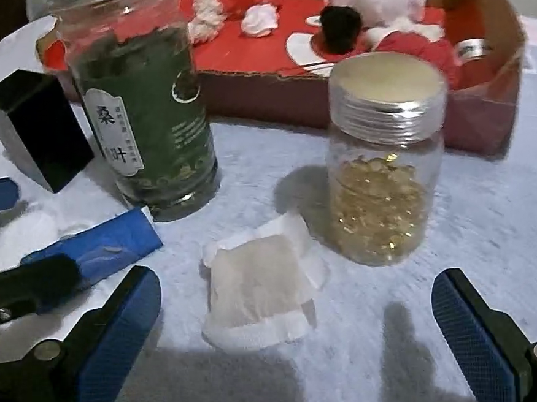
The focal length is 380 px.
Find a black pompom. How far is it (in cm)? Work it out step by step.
Location: (339, 22)
Opposite edges: (321, 30), (361, 30)
Size in the image = 361 − 321 = 40 px
Real size ≈ 3.2 cm
Depth = focal length × real size / size in the image = 380 × 3.2 / 40 = 30.4 cm
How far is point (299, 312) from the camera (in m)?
0.133
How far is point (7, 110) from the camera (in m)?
0.169
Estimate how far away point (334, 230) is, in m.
0.162
